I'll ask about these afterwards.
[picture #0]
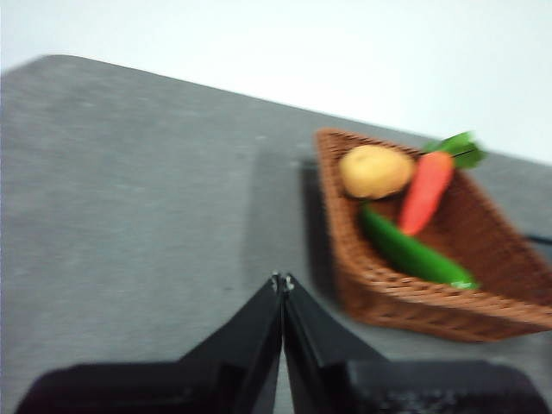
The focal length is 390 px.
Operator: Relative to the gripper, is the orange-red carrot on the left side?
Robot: no
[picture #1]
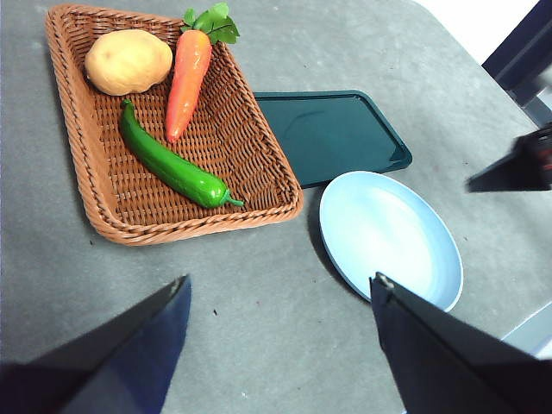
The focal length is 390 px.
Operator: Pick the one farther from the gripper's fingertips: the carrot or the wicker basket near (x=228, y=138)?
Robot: the carrot
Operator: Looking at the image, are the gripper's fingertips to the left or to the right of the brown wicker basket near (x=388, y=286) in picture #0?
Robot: left
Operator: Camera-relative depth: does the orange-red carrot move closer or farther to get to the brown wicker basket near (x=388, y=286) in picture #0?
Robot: closer
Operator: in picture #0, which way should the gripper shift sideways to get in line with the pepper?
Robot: right
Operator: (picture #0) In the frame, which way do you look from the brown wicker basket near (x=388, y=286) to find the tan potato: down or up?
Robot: up
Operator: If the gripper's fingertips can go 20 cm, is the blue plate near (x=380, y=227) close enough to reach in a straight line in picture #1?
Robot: no
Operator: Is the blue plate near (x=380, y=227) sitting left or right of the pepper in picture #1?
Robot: right
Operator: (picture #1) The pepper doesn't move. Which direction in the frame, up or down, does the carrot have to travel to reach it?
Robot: down
